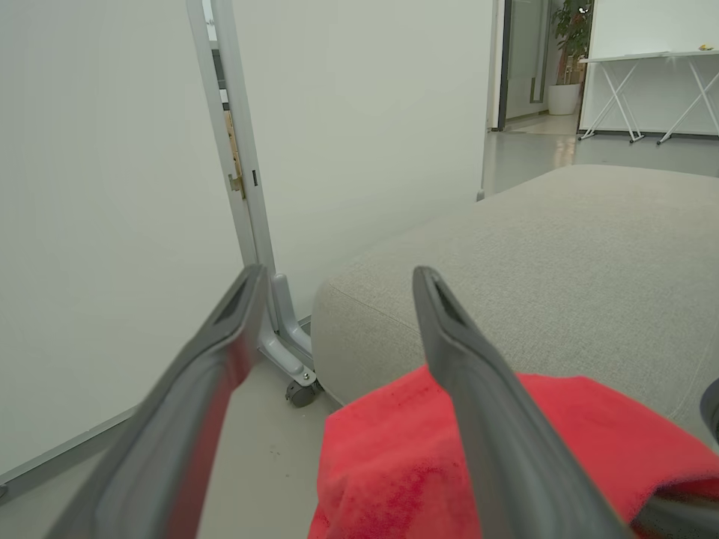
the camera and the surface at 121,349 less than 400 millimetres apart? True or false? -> false
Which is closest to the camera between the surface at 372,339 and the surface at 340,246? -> Going with the surface at 372,339.
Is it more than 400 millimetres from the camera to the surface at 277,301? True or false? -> true
